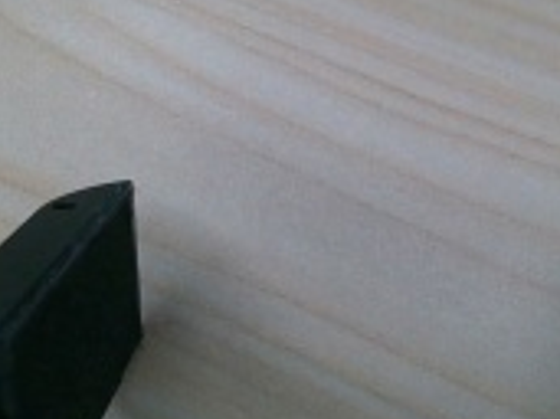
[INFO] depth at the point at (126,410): 0.102m
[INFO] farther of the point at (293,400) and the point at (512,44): the point at (512,44)
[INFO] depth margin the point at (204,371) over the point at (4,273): 0.040m
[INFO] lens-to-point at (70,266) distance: 0.067m
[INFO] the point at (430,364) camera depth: 0.102m
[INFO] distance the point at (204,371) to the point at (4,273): 0.046m
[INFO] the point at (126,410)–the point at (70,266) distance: 0.042m
